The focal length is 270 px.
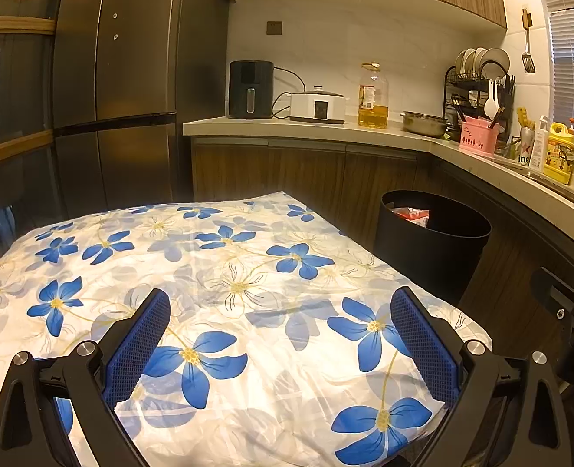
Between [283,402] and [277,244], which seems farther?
[277,244]

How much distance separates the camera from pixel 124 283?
1.029 feet

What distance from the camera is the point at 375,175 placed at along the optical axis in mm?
1006

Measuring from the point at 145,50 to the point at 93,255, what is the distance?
806 mm

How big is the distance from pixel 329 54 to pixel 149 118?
1.047m

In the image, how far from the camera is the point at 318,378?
0.774 ft

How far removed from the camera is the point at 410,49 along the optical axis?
46.80 inches

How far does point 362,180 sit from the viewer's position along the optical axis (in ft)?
3.349

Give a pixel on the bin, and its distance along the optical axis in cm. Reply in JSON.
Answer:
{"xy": [429, 245], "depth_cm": 36.8}

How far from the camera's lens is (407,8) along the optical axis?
0.986 m

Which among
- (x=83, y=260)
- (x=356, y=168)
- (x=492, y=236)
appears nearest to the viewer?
(x=83, y=260)

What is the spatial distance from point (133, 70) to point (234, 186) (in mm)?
638

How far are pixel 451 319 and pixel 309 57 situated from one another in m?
1.481

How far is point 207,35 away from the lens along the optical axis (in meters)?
0.971

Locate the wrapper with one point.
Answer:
(412, 213)

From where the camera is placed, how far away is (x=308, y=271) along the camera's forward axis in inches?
15.12

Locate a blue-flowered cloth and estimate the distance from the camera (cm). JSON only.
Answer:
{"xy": [212, 282], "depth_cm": 34.4}

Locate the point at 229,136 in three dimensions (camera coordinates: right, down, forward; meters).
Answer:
(-0.223, -0.376, 0.981)

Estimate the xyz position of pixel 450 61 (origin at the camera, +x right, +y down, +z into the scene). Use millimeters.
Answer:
(1026, -1043, 1173)

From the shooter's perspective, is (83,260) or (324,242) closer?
(83,260)
